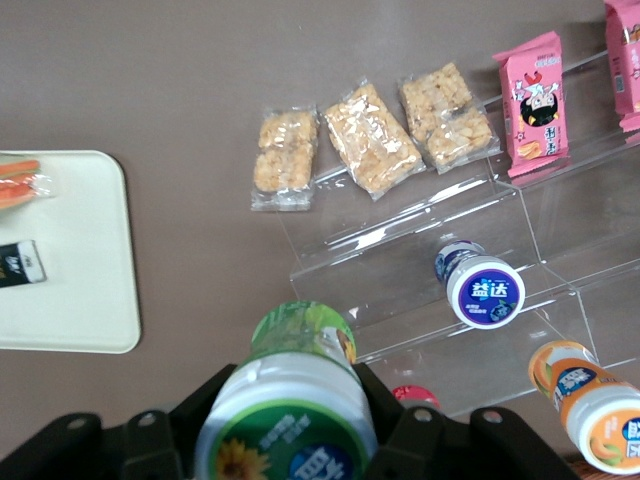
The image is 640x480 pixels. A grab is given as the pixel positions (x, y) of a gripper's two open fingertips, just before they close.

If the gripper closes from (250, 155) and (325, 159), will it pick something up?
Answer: Yes

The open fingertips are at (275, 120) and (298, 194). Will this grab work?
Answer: No

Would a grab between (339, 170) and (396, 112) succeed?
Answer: Yes

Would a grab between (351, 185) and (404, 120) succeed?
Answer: Yes

